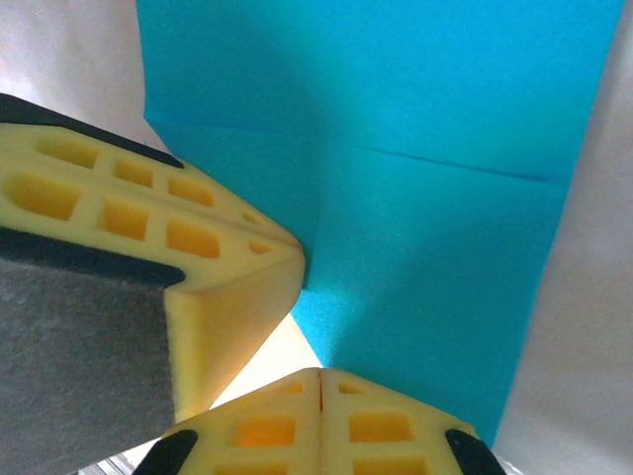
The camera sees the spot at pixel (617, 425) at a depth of sixty-seven millimetres.
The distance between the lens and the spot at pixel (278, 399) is seventy-five millimetres.
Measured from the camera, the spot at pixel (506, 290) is sixty-nine millimetres away.
